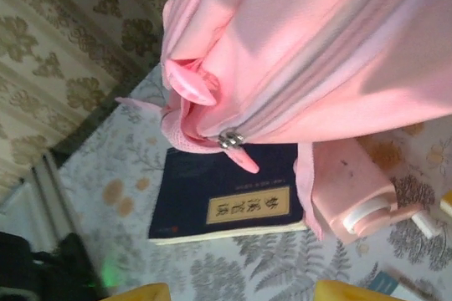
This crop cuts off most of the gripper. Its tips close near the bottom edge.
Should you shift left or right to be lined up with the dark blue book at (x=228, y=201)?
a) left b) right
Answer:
a
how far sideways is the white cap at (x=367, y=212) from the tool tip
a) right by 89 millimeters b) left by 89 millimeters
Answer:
a
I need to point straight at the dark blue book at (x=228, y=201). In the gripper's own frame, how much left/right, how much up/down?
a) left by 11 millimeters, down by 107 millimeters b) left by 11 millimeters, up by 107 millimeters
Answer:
a
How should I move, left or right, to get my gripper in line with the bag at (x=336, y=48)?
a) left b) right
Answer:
b
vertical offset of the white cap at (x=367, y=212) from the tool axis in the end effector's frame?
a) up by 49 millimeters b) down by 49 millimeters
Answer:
b
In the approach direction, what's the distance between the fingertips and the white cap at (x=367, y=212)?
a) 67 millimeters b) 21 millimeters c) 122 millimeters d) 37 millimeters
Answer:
c
